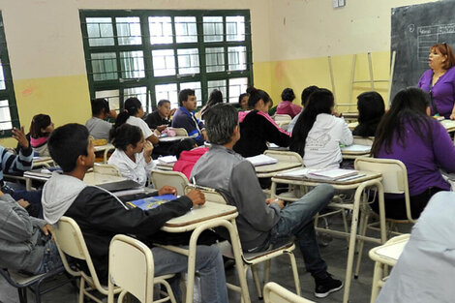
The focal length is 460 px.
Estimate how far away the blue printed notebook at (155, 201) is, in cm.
212.1
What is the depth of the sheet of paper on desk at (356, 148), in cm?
337.6
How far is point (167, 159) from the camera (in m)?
3.629
